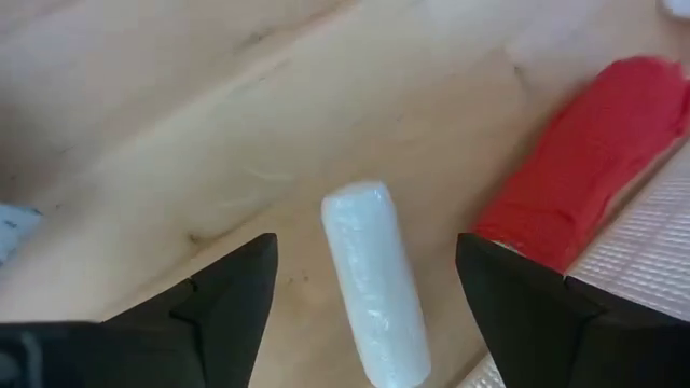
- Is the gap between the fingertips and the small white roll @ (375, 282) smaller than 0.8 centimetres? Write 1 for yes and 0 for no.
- 0
